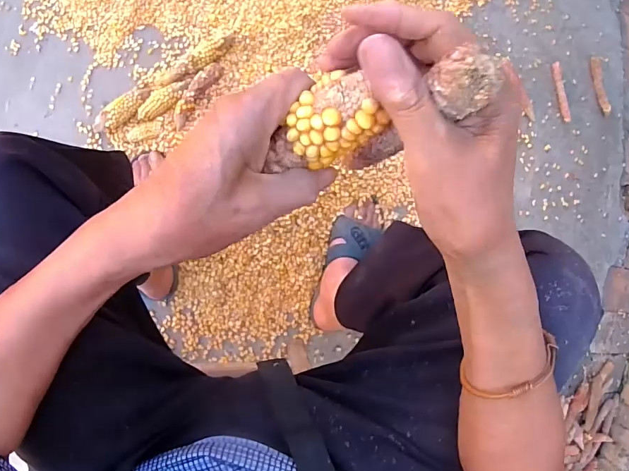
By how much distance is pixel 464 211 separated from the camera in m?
0.183

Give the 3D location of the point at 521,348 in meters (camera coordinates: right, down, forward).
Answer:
(0.124, 0.065, 0.232)

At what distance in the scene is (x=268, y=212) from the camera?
211 mm

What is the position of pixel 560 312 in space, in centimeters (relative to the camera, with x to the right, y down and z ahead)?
(18.7, 5.4, 28.9)

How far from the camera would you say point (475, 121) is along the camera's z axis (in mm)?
179

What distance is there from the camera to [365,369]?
0.393 meters

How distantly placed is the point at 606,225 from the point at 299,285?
0.715 m

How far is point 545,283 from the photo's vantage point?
0.296 metres

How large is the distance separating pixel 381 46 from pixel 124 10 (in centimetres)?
68.5

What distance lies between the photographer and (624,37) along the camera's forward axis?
81.3 cm

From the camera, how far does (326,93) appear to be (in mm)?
203

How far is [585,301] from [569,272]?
27 millimetres

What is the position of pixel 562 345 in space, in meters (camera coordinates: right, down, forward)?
(0.192, 0.080, 0.288)

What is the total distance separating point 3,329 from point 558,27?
1.063 m

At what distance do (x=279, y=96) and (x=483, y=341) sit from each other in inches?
7.07

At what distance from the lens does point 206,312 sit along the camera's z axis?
730 mm

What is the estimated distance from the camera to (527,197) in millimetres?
804
